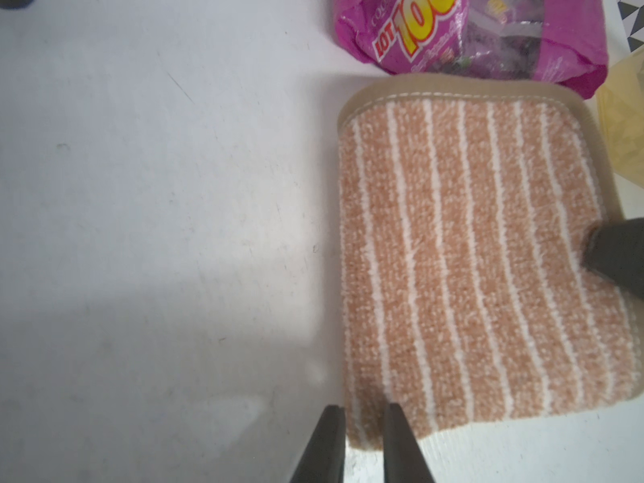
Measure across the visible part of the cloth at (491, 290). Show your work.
Physical span ≈ 12.6 cm
Edges: (475, 79), (502, 419)
Span in the image = √((502 − 475)² + (419 − 79)²) = 341 px
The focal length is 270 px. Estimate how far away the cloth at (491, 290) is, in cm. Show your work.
Depth = focal length × physical span ÷ span in the image = 270 × 12.6 ÷ 341 = 10.0 cm
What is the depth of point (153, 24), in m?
0.106
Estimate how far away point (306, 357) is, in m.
0.113
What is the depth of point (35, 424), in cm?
7.7
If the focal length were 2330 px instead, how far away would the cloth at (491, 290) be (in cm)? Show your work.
Depth = focal length × physical span ÷ span in the image = 2330 × 12.6 ÷ 341 = 86.1 cm
